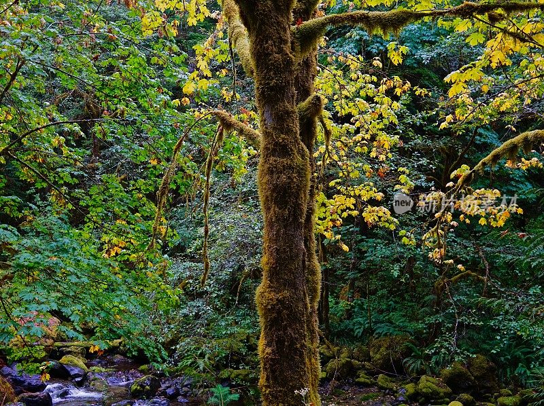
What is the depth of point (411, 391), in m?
8.648
